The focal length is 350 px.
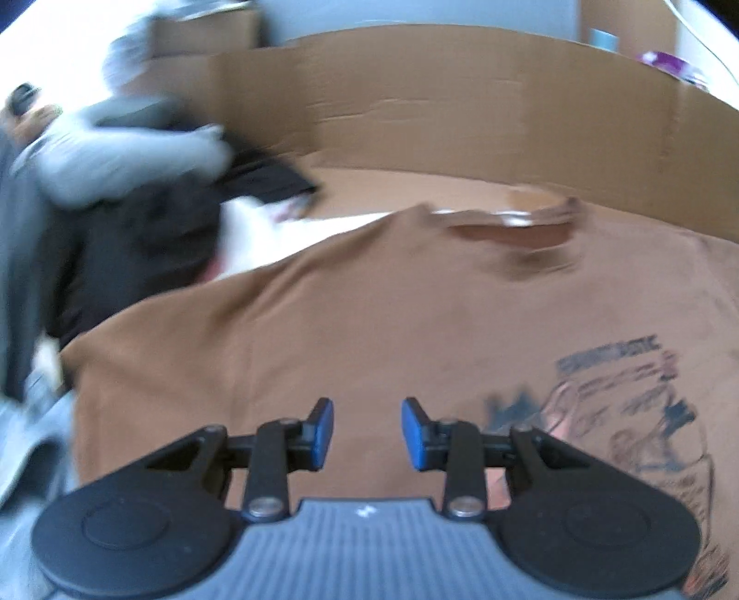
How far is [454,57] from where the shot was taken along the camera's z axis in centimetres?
30.0

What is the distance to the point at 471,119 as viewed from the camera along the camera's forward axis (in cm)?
35.4

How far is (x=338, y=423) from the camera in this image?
22.0 cm

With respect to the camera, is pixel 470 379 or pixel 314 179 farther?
pixel 314 179

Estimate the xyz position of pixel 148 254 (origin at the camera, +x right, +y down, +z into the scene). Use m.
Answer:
(-0.186, -0.061, 0.247)

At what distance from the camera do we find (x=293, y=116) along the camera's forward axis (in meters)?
0.42

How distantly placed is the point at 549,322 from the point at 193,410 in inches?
10.86

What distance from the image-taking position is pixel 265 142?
1.521 ft

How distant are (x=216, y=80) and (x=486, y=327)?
475mm

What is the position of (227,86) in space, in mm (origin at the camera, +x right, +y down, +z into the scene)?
(-200, -341, 373)

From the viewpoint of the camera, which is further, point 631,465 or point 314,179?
point 314,179

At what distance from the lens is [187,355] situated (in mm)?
242

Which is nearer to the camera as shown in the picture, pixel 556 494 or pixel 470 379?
pixel 556 494

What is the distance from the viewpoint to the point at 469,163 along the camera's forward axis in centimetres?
40.1

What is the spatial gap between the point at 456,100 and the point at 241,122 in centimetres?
31.0

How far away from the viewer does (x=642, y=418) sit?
182mm

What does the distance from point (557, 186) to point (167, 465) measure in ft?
1.56

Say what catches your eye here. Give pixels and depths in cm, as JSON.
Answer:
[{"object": "cardboard wall", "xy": [462, 116], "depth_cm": 35.6}, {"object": "dark printed graphic", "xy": [638, 406], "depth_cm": 18.8}, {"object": "brown T-shirt", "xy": [370, 314], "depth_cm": 26.6}]
